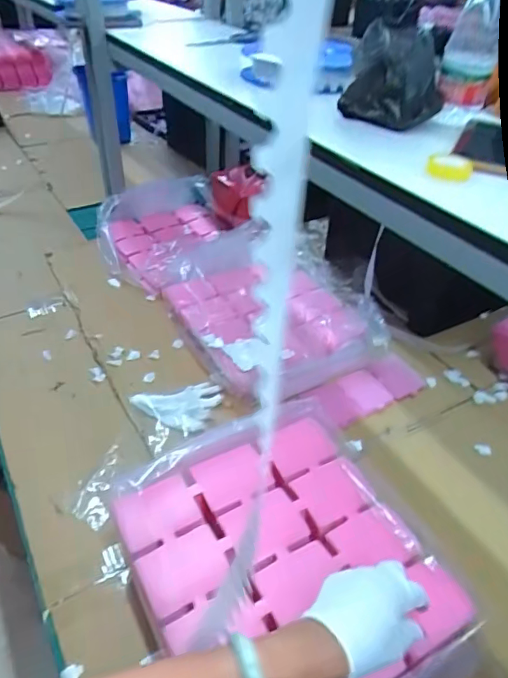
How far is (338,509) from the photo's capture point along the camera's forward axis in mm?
625

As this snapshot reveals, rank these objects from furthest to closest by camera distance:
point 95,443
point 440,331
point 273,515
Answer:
point 440,331
point 95,443
point 273,515

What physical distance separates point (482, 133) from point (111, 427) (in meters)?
0.71

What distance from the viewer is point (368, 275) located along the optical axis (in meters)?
1.10

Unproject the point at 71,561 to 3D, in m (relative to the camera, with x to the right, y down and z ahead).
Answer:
(-0.244, 0.297, 0.673)

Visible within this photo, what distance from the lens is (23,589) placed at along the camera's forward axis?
4.778 ft

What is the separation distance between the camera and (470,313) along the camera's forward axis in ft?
3.57

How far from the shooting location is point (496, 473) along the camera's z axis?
2.727 feet

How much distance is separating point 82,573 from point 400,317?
31.62 inches

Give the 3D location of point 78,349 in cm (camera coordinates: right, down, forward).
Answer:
(-34.5, 2.1, 99.0)

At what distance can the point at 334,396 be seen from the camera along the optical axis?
887 millimetres

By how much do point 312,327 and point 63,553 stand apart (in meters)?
0.58

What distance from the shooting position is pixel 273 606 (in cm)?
53.3

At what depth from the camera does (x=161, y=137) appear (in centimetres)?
201.8

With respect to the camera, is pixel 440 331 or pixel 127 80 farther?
pixel 127 80

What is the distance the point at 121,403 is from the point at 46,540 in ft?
0.85

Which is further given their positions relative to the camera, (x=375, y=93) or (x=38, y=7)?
(x=38, y=7)

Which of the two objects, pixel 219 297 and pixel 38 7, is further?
pixel 38 7

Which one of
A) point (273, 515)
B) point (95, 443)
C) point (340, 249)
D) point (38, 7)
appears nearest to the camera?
point (273, 515)

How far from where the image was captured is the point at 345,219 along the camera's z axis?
131.9 cm

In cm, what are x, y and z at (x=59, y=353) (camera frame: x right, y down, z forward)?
(-38.3, 2.9, 99.1)

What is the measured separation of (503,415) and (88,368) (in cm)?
77.9

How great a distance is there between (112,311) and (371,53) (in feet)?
2.43
